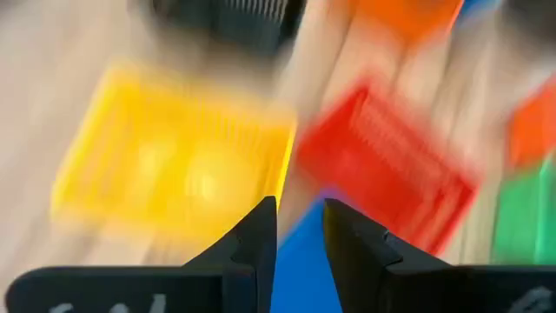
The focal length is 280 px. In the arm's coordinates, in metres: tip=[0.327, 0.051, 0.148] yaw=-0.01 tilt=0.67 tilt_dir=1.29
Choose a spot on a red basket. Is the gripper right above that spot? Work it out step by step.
Red basket: pixel (369, 156)
Where the gripper would land: (253, 226)
Error right in the picture ≈ 0.121 m
Error up in the picture ≈ 0.074 m
Picture right, in the arm's axes = (cos(yaw), sin(yaw)) = (cos(-0.01), sin(-0.01)) = (1.000, -0.010)
Picture up, in the arm's axes = (-sin(yaw), cos(yaw)) = (0.010, 1.000)
Move = error right · picture right + error up · picture up = 0.121 · (1.000, -0.010) + 0.074 · (0.010, 1.000) = (0.122, 0.073) m
Target = tip + move = (0.327, 0.051) + (0.122, 0.073) = (0.449, 0.124) m
Distance to move = √(0.122² + 0.073²) = 0.142 m
Lined up (within 0.02 m)? 0.142 ≥ 0.02, so no
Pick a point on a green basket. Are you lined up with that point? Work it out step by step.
Green basket: pixel (524, 246)
Where the gripper would land: (253, 226)
Error right in the picture ≈ 0.264 m
Error up in the picture ≈ -0.017 m
Picture right, in the arm's axes = (cos(yaw), sin(yaw)) = (cos(-0.01), sin(-0.01)) = (1.000, -0.010)
Picture up, in the arm's axes = (-sin(yaw), cos(yaw)) = (0.010, 1.000)
Move = error right · picture right + error up · picture up = 0.264 · (1.000, -0.010) + (-0.017) · (0.010, 1.000) = (0.264, -0.020) m
Target = tip + move = (0.327, 0.051) + (0.264, -0.020) = (0.591, 0.031) m
Distance to move = √(0.264² + (-0.020)²) = 0.265 m
Lined up (within 0.02 m)? 0.265 ≥ 0.02, so no
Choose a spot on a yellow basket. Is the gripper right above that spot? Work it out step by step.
Yellow basket: pixel (175, 164)
Where the gripper would land: (253, 226)
Error right in the picture ≈ -0.072 m
Error up in the picture ≈ 0.051 m
Picture right, in the arm's axes = (cos(yaw), sin(yaw)) = (cos(-0.01), sin(-0.01)) = (1.000, -0.010)
Picture up, in the arm's axes = (-sin(yaw), cos(yaw)) = (0.010, 1.000)
Move = error right · picture right + error up · picture up = -0.072 · (1.000, -0.010) + 0.051 · (0.010, 1.000) = (-0.071, 0.052) m
Target = tip + move = (0.327, 0.051) + (-0.071, 0.052) = (0.256, 0.103) m
Distance to move = √((-0.071)² + 0.052²) = 0.088 m
Lined up (within 0.02 m)? 0.088 ≥ 0.02, so no
